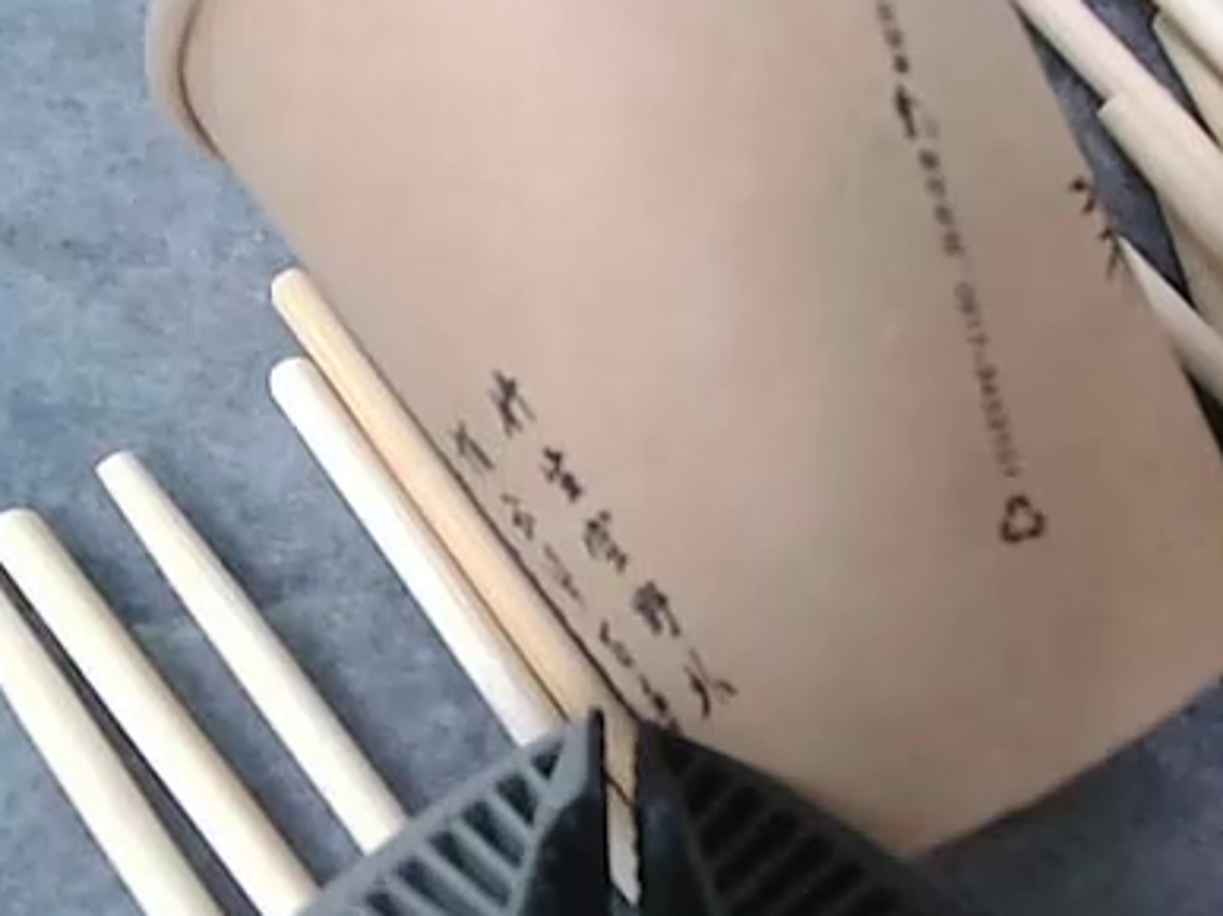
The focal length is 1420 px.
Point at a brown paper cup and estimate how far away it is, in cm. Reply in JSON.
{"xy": [624, 83], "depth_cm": 10.1}
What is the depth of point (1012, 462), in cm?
10.9
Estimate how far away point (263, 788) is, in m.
0.148
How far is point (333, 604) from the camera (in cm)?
15.4
